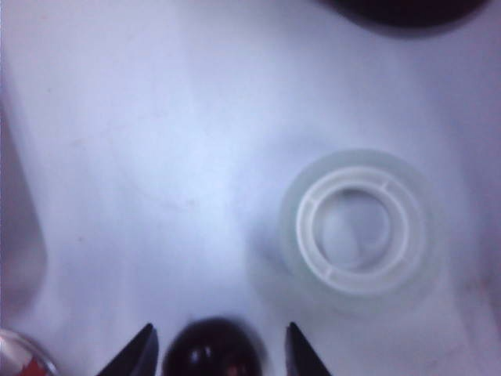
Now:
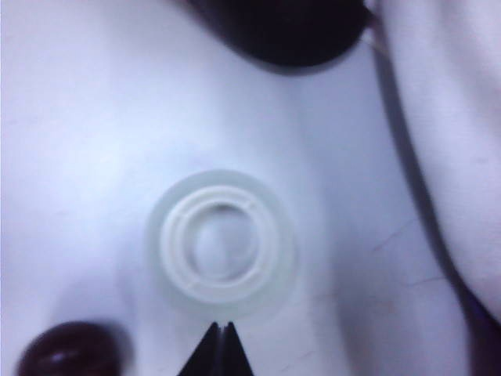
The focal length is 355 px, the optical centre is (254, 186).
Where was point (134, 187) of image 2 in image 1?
[252, 176]
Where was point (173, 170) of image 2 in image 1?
[290, 155]
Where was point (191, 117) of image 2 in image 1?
[304, 97]
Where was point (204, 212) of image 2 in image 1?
[331, 197]
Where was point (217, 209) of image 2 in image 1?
[343, 193]
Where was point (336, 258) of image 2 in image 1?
[485, 240]
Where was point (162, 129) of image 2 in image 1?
[275, 113]
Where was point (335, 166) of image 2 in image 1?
[475, 135]
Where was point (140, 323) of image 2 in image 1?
[273, 315]
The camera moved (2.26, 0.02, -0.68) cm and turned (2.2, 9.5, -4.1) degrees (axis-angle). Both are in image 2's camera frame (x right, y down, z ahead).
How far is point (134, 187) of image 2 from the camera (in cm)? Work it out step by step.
Same point in image 1: (252, 176)
Lens distortion: small
Without the rotation = (252, 176) rotated by (-2.2, -9.5, 4.1) degrees = (193, 187)
Disparity in x = 193 - 134 = 59 px
Pixels from centre = 193 - 254 = -61 px
Depth = (focal length · move right - pixels from centre · move ahead) / disparity = (355 · 2.26 - (-61) · (-0.68)) / 59 = (802.3 - 41.48) / 59 = 760.82 / 59 = 12.9 cm
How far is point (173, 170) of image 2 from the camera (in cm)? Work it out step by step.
Same point in image 1: (290, 155)
Lens distortion: small
Without the rotation = (290, 155) rotated by (-2.2, -9.5, 4.1) degrees = (233, 169)
Disparity in x = 233 - 173 = 60 px
Pixels from centre = 233 - 254 = -21 px
Depth = (focal length · move right - pixels from centre · move ahead) / disparity = (355 · 2.26 - (-21) · (-0.68)) / 60 = (802.3 - 14.28) / 60 = 788.02 / 60 = 13.1 cm
